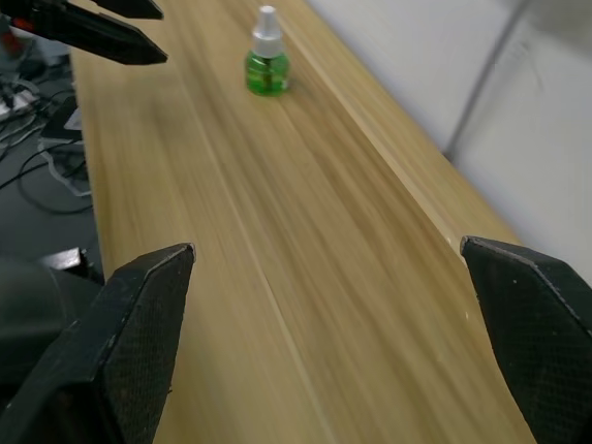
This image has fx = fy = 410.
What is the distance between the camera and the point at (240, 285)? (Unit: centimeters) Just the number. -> 27.2
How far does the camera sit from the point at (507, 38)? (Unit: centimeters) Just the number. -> 28.8
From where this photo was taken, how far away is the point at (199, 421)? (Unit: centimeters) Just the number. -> 22.2
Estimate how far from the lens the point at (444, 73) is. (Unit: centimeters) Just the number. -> 36.4
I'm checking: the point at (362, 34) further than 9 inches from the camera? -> Yes.
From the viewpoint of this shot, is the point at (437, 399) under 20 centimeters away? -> No.
